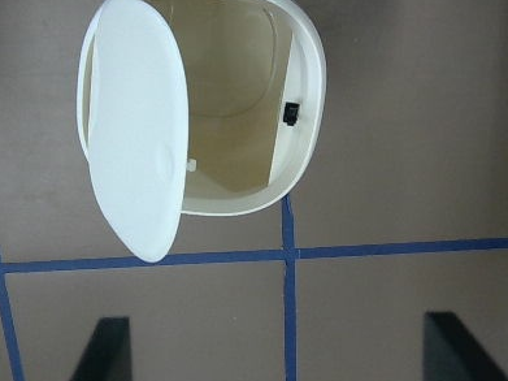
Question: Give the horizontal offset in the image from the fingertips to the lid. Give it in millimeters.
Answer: 52 mm left

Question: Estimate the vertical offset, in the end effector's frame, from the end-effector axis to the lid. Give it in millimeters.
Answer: 49 mm up

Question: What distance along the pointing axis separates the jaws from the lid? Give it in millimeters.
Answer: ~107 mm

